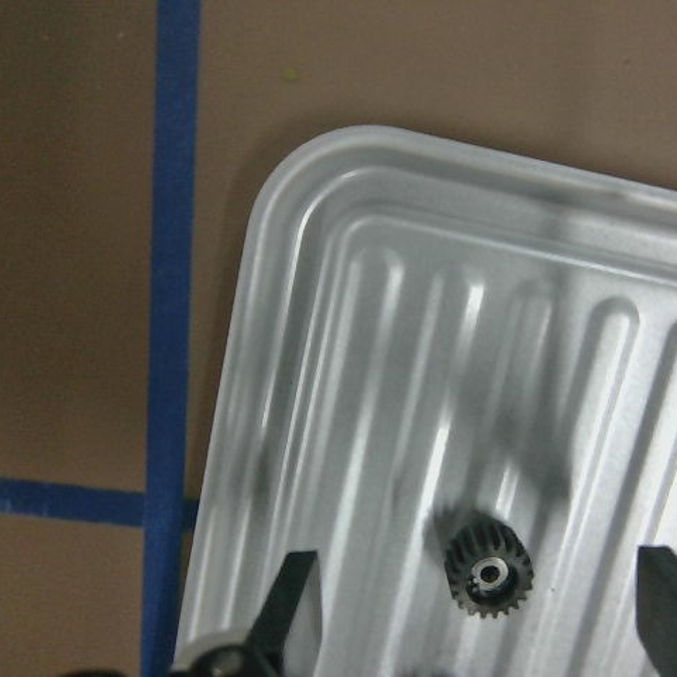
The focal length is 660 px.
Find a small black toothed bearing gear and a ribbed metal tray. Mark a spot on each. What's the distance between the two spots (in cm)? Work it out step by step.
Small black toothed bearing gear: at (488, 563), depth ~ 16.6 cm
Ribbed metal tray: at (601, 363), depth ~ 16.6 cm
Offset across the image ~ 5.8 cm
Depth offset = 16.6 - 16.6 = 0.0 cm
Straight-line distance = sqrt(offset across the image**2 + depth offset**2) = sqrt(5.8**2 + 0.0**2) = 5.8 cm
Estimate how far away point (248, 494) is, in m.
0.170
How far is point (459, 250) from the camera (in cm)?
16.0
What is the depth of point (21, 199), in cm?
15.7
